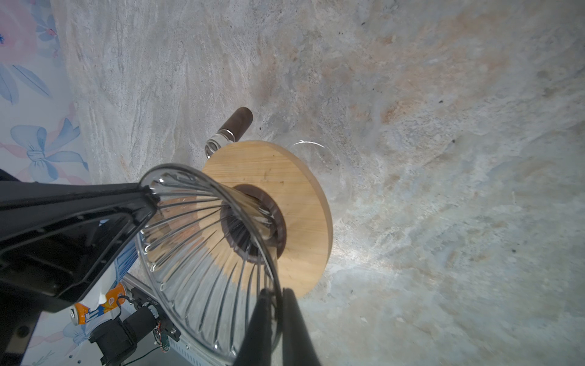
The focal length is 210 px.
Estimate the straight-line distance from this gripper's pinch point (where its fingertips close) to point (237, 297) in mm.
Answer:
63

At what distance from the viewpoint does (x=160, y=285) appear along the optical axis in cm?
13.9

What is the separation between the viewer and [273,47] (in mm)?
241

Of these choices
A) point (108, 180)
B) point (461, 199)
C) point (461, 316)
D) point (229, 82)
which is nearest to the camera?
point (461, 199)

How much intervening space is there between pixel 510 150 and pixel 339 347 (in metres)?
0.289

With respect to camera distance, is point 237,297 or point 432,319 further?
point 432,319

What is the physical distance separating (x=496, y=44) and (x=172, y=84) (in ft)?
1.266

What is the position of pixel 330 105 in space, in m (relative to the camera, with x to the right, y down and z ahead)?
(0.059, -0.080, 0.225)

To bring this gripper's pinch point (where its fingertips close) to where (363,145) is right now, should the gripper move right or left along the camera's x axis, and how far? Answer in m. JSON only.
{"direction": "right", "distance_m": 0.093}

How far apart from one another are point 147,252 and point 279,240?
3.49 inches

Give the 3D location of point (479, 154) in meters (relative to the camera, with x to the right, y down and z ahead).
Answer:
(0.173, -0.023, 0.175)

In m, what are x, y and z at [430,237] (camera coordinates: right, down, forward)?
(0.155, 0.052, 0.206)

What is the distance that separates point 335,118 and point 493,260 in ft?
0.627

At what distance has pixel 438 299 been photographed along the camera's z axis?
215mm

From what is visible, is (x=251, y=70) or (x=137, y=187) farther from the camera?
(x=251, y=70)

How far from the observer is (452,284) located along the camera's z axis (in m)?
0.206

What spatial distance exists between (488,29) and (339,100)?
0.384 feet

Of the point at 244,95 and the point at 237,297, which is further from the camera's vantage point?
the point at 244,95

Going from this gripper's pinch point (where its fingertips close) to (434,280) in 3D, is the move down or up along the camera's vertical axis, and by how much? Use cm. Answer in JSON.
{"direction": "down", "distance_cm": 4.5}

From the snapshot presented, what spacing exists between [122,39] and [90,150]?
1.029 feet

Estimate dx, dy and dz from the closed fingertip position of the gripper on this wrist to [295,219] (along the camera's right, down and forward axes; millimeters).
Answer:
(13, -28, 40)

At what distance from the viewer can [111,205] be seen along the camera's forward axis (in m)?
0.110

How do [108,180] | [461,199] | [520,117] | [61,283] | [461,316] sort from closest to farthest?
[61,283], [520,117], [461,199], [461,316], [108,180]

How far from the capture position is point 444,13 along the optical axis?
0.547ft

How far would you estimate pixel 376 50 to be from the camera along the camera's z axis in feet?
0.636

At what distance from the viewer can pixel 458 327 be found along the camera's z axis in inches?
8.35

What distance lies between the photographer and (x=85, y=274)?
0.121 meters
